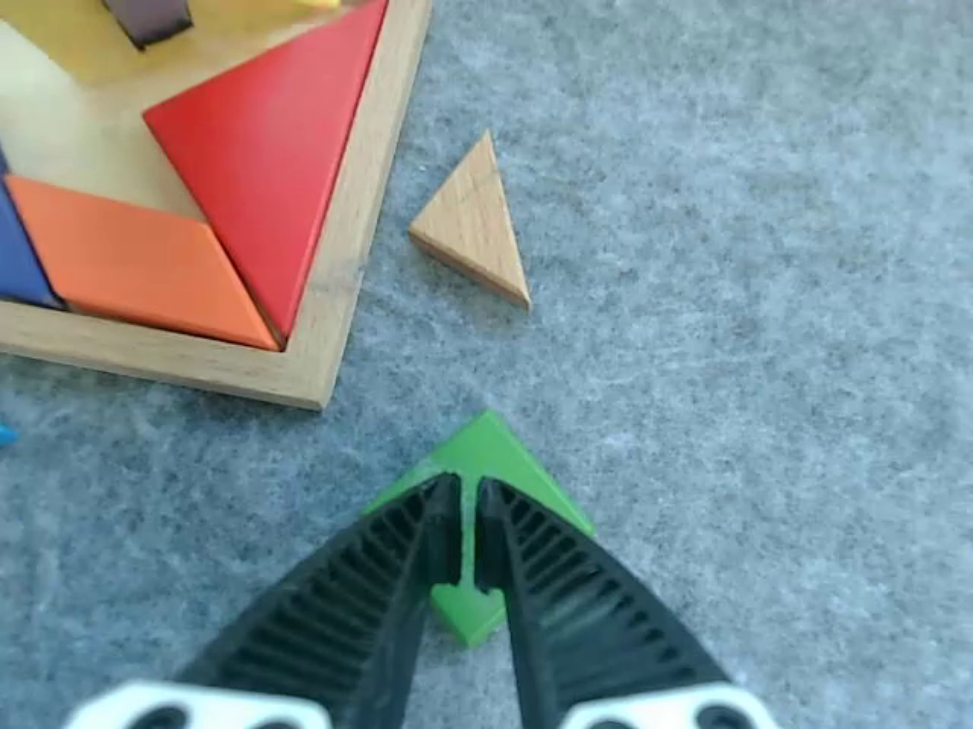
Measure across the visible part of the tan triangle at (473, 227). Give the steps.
Actual size ~ 2.3 cm
Edge pixels: (413, 242), (509, 219)
Size in pixels = sqrt((509 - 413)**2 + (242 - 219)**2) = 99 px
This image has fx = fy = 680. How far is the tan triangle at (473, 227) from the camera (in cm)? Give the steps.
Depth = focal length * actual size / size in pixels = 680 * 2.3 / 99 = 15.8 cm
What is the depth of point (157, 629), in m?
0.14
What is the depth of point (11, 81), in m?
0.17
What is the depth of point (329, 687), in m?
0.08
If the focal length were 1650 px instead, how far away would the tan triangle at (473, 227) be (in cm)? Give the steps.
Depth = focal length * actual size / size in pixels = 1650 * 2.3 / 99 = 38.3 cm
